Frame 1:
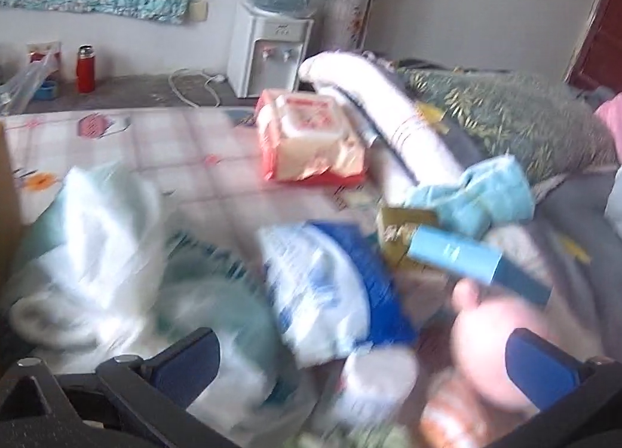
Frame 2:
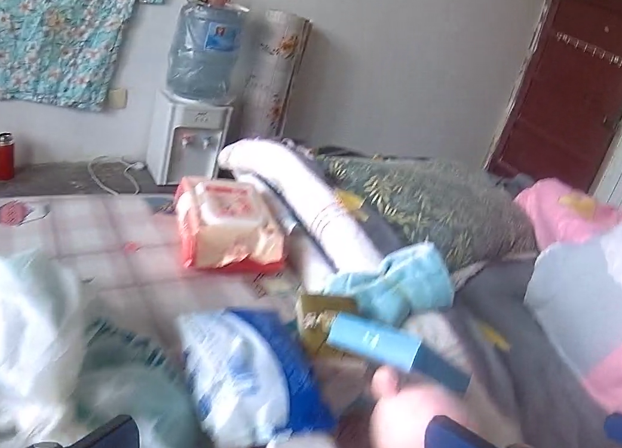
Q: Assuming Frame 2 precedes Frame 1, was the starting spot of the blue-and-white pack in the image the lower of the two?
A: Yes.
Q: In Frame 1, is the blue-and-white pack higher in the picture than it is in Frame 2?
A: Yes.
